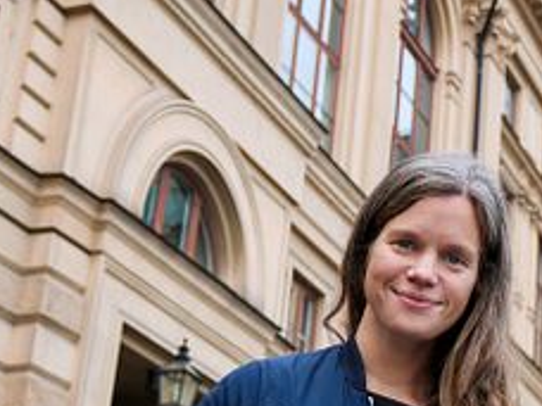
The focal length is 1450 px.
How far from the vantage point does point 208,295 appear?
16.8 meters

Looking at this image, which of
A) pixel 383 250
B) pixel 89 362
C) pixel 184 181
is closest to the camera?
pixel 383 250

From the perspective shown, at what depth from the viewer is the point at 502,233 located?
316 centimetres

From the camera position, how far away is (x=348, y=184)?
21034mm

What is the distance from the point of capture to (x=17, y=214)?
1454 cm

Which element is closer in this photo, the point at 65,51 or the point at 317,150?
the point at 65,51

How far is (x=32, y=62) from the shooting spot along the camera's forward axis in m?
15.1

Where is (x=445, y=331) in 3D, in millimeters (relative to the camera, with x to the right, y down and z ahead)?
(378, 278, 3122)

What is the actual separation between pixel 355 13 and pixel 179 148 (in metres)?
6.69

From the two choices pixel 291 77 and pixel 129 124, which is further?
pixel 291 77

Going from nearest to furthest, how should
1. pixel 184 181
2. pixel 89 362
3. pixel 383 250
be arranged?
pixel 383 250
pixel 89 362
pixel 184 181

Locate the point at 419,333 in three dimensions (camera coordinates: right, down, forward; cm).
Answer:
(31, 27, 303)

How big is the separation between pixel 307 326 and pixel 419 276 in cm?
1764

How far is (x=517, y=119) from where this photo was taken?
3054cm

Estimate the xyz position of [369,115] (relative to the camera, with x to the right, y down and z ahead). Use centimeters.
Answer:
(153, -136, 2246)

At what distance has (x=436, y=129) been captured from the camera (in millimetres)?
25844

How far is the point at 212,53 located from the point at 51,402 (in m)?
5.13

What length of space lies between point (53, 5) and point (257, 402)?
42.5 ft

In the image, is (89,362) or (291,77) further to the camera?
(291,77)

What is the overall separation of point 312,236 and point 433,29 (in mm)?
7708

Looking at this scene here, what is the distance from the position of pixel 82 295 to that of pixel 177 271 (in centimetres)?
163

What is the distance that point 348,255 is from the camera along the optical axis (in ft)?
10.7

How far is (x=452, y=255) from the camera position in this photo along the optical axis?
306 cm
